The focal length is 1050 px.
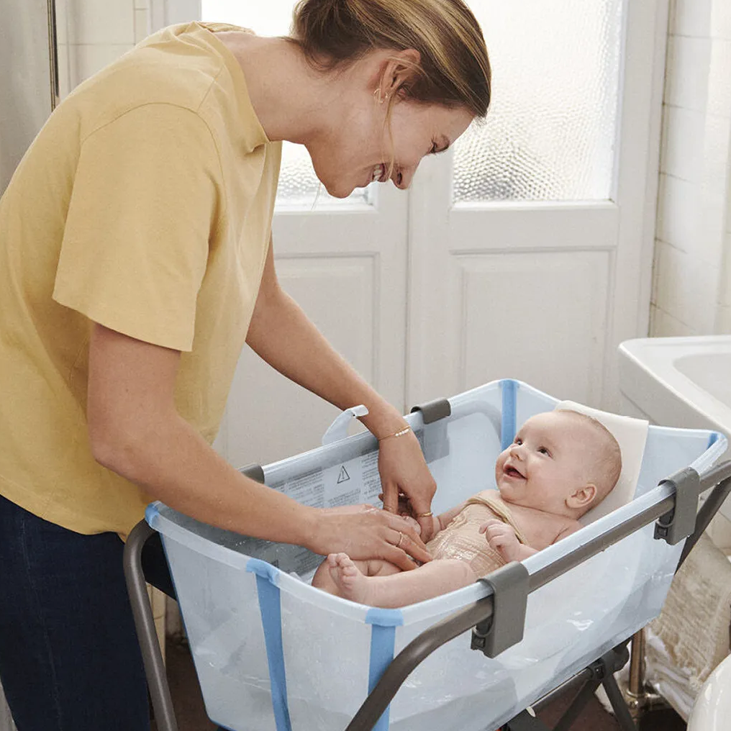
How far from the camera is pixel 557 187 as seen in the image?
2546 mm

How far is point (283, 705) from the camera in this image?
1081mm

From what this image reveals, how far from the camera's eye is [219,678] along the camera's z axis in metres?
1.14

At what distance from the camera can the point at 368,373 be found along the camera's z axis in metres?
2.53

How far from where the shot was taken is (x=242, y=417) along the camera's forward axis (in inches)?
97.0

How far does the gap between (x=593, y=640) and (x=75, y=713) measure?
0.62 m

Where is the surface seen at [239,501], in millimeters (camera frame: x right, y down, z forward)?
(-124, 134, 1034)

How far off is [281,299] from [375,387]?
1.13 m

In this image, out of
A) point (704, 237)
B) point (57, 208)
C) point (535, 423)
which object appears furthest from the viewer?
point (704, 237)

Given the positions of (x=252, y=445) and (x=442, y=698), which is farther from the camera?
(x=252, y=445)

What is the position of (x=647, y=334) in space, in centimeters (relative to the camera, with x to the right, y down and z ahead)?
(71, -8, 264)

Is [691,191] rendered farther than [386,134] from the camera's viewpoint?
Yes

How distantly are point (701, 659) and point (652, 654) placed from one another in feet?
0.67

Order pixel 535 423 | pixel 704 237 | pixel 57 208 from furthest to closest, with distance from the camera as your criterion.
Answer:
1. pixel 704 237
2. pixel 535 423
3. pixel 57 208

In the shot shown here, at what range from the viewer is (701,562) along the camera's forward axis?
1.74 meters

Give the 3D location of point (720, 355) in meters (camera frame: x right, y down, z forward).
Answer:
(0.65, -0.02, 1.93)

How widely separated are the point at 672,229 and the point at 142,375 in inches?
71.8

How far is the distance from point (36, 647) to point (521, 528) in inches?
26.6

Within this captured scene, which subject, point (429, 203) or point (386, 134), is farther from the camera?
point (429, 203)

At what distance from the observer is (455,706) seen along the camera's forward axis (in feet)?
3.54

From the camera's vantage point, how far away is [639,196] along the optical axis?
2536mm

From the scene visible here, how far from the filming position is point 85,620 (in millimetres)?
1204

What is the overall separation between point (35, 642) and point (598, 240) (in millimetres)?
1763
